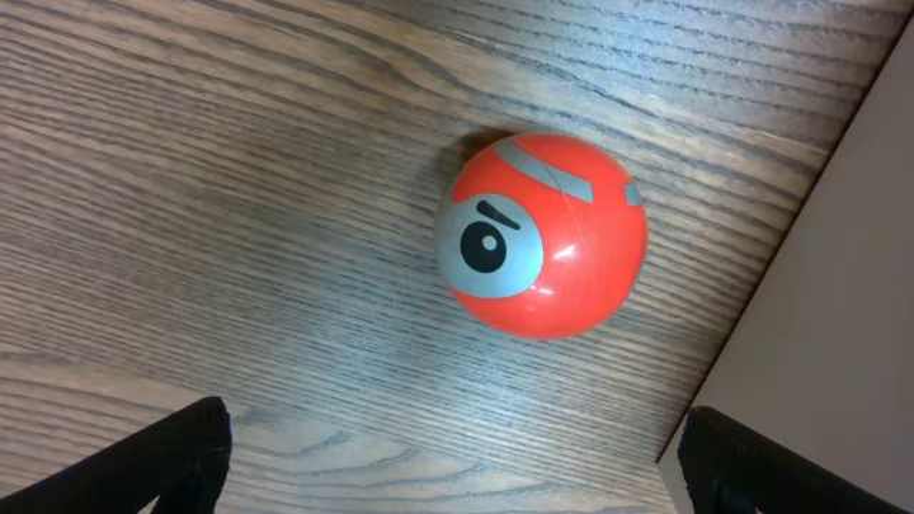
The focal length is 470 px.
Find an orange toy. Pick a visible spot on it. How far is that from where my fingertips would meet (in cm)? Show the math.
Where the fingertips would meet: pixel (454, 422), depth ≈ 9.5 cm
Orange toy: pixel (540, 227), depth ≈ 10.7 cm
Forward = object depth - fingertip depth = 10.7 - 9.5 = 1.2 cm
Right of the fingertips ≈ 2.0 cm
Down from the fingertips ≈ -4.1 cm
Distance = √(forward² + right² + down²) = √(1.2² + 2.0² + (-4.1)²) = 4.7 cm
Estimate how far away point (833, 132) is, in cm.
14.9
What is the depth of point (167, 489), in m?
0.076
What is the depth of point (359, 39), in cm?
14.4
